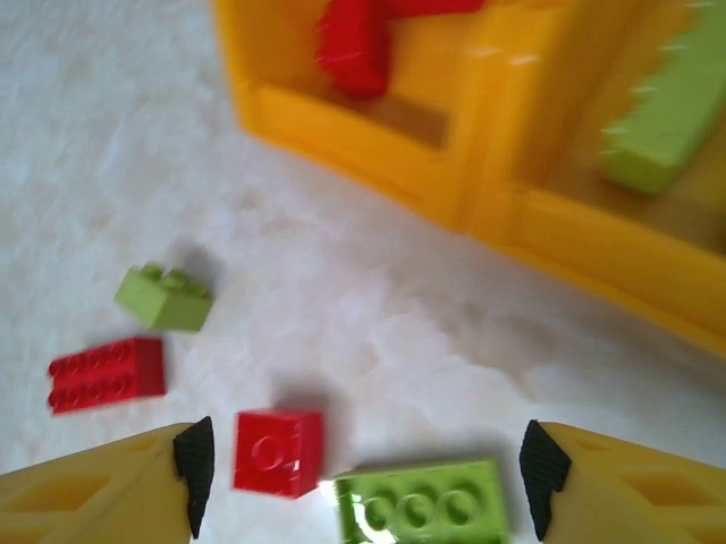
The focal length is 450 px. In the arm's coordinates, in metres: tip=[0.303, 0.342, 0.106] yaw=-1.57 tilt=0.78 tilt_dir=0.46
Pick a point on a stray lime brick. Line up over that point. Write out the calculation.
Stray lime brick: pixel (172, 300)
Spot straight below the gripper: (460, 415)
Offset right in the image ~ -0.127 m
Offset up in the image ~ 0.052 m
Image right, in the arm's axes = (cos(yaw), sin(yaw)) = (cos(-1.57), sin(-1.57)) = (0.001, -1.000)
Image up, in the arm's axes = (-sin(yaw), cos(yaw)) = (1.000, 0.001)
Move = offset right * image right + offset up * image up = -0.127 * (0.001, -1.000) + 0.052 * (1.000, 0.001) = (0.052, 0.127) m
Goal = tip + move = (0.303, 0.342) + (0.052, 0.127) = (0.355, 0.469) m
Length of the move = sqrt(0.052**2 + 0.127**2) = 0.137 m
Lined up before moving (within 0.02 m)? 0.137 >= 0.02, so no
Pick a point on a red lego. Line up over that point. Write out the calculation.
Red lego: pixel (119, 371)
Spot straight below the gripper: (460, 415)
Offset right in the image ~ -0.169 m
Offset up in the image ~ 0.020 m
Image right, in the arm's axes = (cos(yaw), sin(yaw)) = (cos(-1.57), sin(-1.57)) = (0.001, -1.000)
Image up, in the arm's axes = (-sin(yaw), cos(yaw)) = (1.000, 0.001)
Move = offset right * image right + offset up * image up = -0.169 * (0.001, -1.000) + 0.020 * (1.000, 0.001) = (0.020, 0.169) m
Goal = tip + move = (0.303, 0.342) + (0.020, 0.169) = (0.323, 0.511) m
Length of the move = sqrt(0.020**2 + 0.169**2) = 0.170 m
Lined up before moving (within 0.02 m)? 0.170 >= 0.02, so no
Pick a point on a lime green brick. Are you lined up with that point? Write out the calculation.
Lime green brick: pixel (653, 142)
Spot straight below the gripper: (460, 415)
Offset right in the image ~ 0.072 m
Offset up in the image ~ 0.084 m
Image right, in the arm's axes = (cos(yaw), sin(yaw)) = (cos(-1.57), sin(-1.57)) = (0.001, -1.000)
Image up, in the arm's axes = (-sin(yaw), cos(yaw)) = (1.000, 0.001)
Move = offset right * image right + offset up * image up = 0.072 * (0.001, -1.000) + 0.084 * (1.000, 0.001) = (0.084, -0.072) m
Goal = tip + move = (0.303, 0.342) + (0.084, -0.072) = (0.387, 0.270) m
Length of the move = sqrt(0.084**2 + (-0.072)**2) = 0.111 m
Lined up (within 0.02 m)? 0.111 >= 0.02, so no
